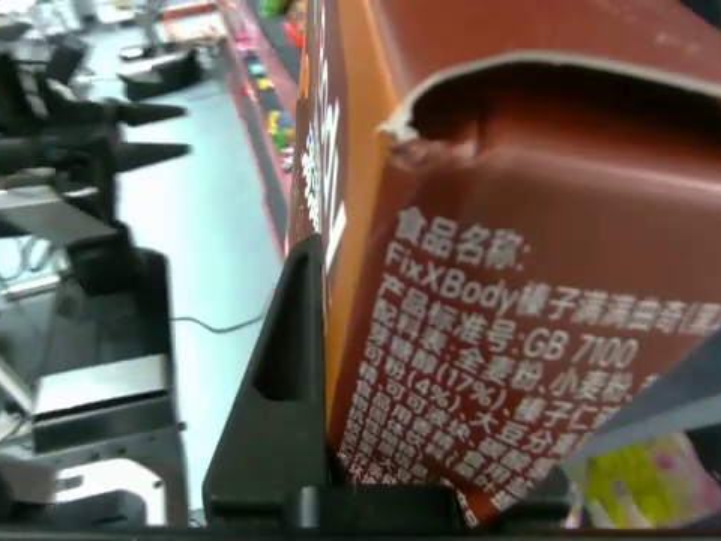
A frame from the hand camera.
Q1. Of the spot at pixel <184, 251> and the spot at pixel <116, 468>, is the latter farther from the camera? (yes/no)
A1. no

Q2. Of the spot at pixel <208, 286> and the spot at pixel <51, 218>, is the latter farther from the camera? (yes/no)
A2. no

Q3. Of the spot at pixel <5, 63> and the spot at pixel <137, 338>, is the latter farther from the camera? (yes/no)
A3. yes

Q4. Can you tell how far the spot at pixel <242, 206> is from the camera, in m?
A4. 2.145 m

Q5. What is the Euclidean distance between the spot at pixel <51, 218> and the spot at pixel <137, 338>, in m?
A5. 0.160 m

